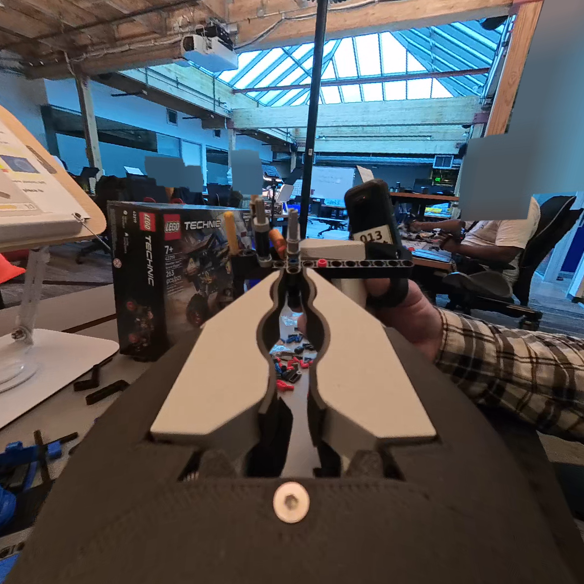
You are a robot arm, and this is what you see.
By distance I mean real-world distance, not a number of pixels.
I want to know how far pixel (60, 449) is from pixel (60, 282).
Straight-line distance, pixel (60, 449) to pixel (60, 282): 3.145 m.
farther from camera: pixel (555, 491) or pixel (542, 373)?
From the camera's viewpoint, the farther of pixel (555, 491) and pixel (542, 373) is pixel (542, 373).
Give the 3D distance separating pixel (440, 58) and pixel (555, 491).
The 3D distance between pixel (440, 58) and pixel (555, 491) comes to 6.413 m.
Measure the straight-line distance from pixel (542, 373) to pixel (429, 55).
In the real scene, pixel (542, 373) and pixel (429, 55) are separated by 6.324 m, point to point.
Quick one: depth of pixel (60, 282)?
Relative to the camera, pixel (60, 282) sits at a depth of 2.690 m.
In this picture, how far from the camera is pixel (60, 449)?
In this image, the depth of pixel (60, 449) is roughly 0.237 m.
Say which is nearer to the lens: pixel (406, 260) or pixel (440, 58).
Measured from the camera, the closer of pixel (406, 260) and pixel (440, 58) is pixel (406, 260).
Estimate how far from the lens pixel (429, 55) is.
The distance between the lens and pixel (429, 55) is 4.844 m.
